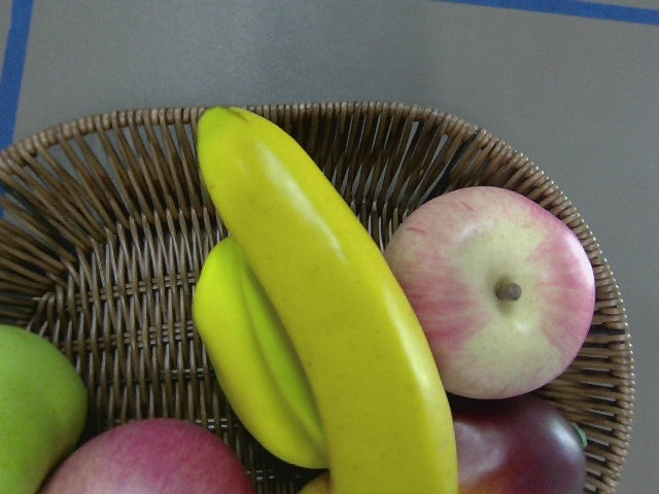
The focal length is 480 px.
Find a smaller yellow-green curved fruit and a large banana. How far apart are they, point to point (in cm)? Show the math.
Smaller yellow-green curved fruit: pixel (264, 385), depth ≈ 17.4 cm
Large banana: pixel (325, 278), depth ≈ 14.5 cm
Difference in the image plane ≈ 4.7 cm
Depth difference = 17.4 - 14.5 = 2.9 cm
Total distance = sqrt(difference in the image plane^2 + depth difference^2) = sqrt(4.7^2 + 2.9^2) = 5.5 cm
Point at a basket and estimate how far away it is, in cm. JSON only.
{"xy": [110, 226], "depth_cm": 22.4}
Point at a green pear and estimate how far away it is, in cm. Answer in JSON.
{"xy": [42, 388], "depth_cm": 16.8}
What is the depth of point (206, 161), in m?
0.163
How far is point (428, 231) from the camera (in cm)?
17.9
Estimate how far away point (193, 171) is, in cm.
22.1
